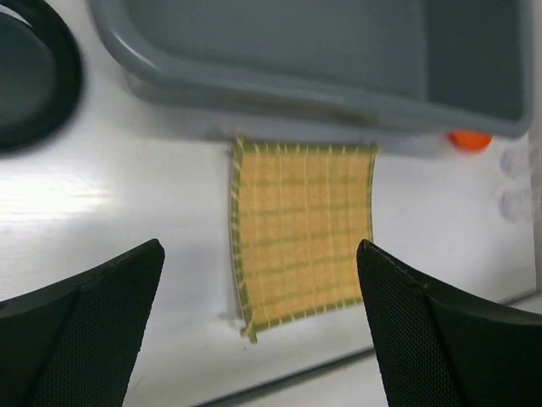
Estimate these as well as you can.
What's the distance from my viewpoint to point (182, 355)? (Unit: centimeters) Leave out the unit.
33.6

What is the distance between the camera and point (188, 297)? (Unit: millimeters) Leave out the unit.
340

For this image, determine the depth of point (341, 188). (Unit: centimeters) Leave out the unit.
44.4

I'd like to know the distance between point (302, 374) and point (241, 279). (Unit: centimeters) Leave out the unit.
15.3

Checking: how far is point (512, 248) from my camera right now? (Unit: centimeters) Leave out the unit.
67.0

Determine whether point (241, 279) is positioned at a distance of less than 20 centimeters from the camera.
no

